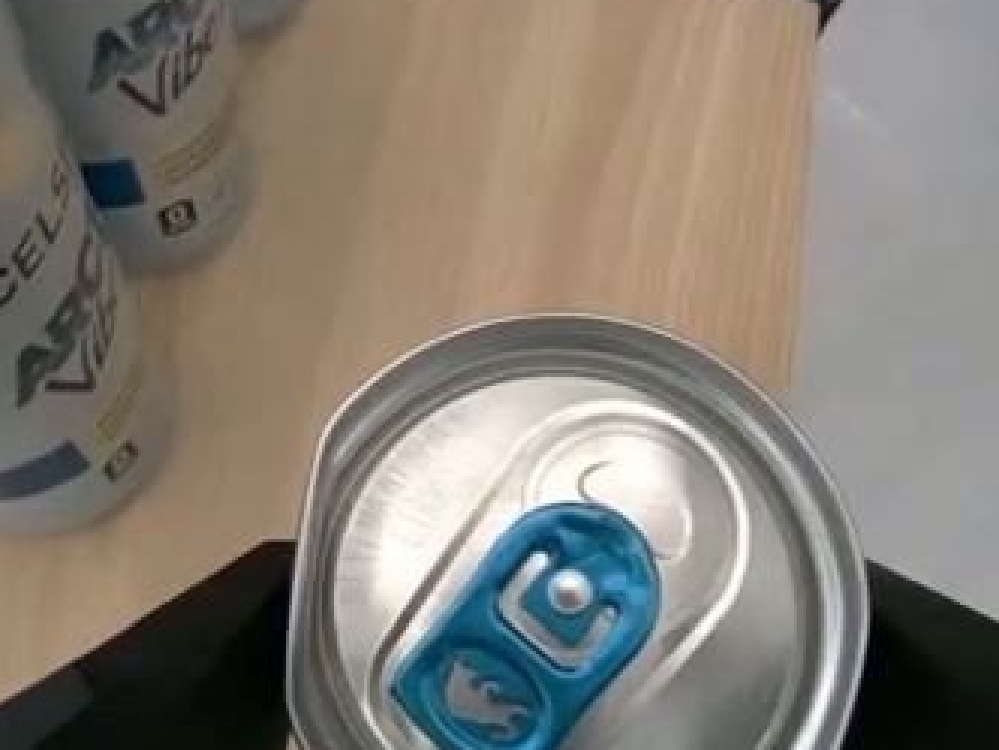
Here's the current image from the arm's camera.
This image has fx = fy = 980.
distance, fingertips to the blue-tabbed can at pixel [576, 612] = 2.4 centimeters
